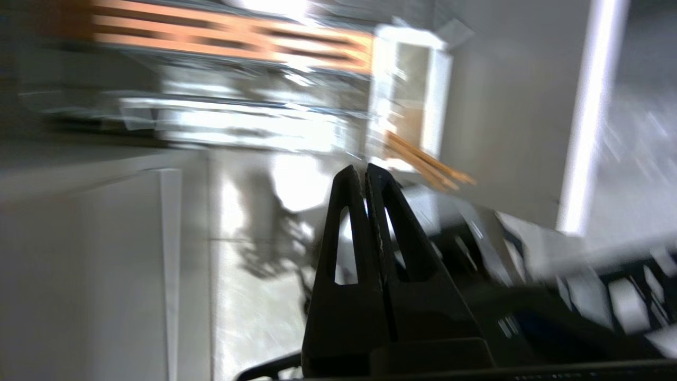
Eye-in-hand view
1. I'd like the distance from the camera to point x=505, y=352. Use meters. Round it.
Roughly 0.41 meters.
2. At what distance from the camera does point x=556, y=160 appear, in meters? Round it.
Depth: 0.28 meters.
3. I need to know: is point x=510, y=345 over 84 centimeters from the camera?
no
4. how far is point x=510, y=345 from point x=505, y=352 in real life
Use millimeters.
I get 14 millimeters.
